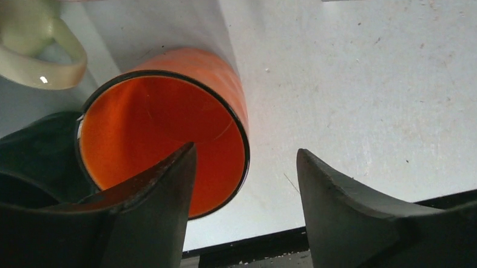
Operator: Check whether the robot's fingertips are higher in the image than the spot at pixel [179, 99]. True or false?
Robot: false
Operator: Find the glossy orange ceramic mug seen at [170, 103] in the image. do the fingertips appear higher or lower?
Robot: lower
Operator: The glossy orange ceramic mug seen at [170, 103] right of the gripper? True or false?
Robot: false
